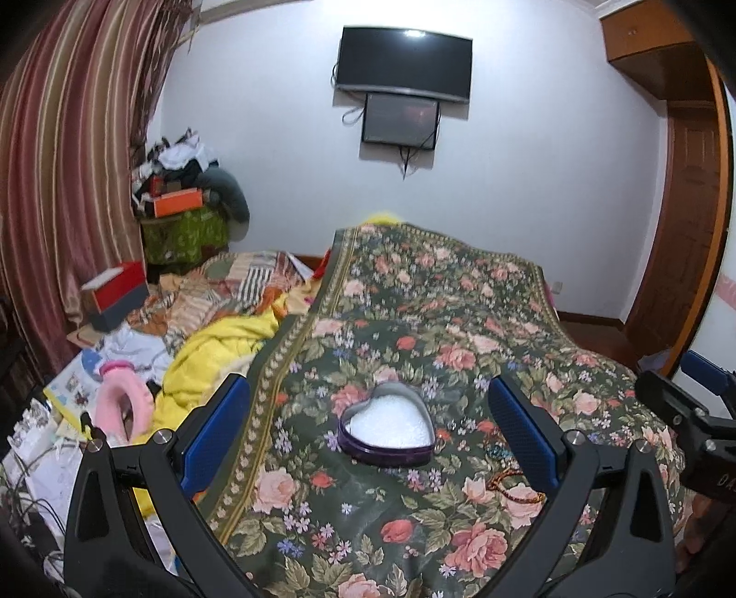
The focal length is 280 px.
Input: Tell me how far into the scene the surface at <181, 315> sits, measured from the camera.
1: 0.681 meters
2: 3.018 meters
3: 1.838 meters
4: 1.119 meters
Output: 1: 0.681 meters
Input: Tell me how far into the scene the surface at <261, 211> sits, measured from the camera.
1: 0.891 meters
2: 2.948 meters
3: 1.621 meters
4: 0.490 meters
Output: 3: 1.621 meters
Input: Tell me how far into the scene the surface at <509, 137> sits, measured from the camera.
1: 0.820 meters
2: 0.522 meters
3: 1.290 meters
4: 0.332 meters
Output: 3: 1.290 meters
Input: Tell me how far into the scene the surface at <255, 309> sits, measured from the camera.
1: 3.733 meters
2: 1.819 meters
3: 0.887 meters
Output: 3: 0.887 meters
Input: Tell me how far into the scene the surface at <309, 185> sits, measured from the camera.
1: 0.406 meters
2: 0.791 meters
3: 1.539 meters
Output: 3: 1.539 meters
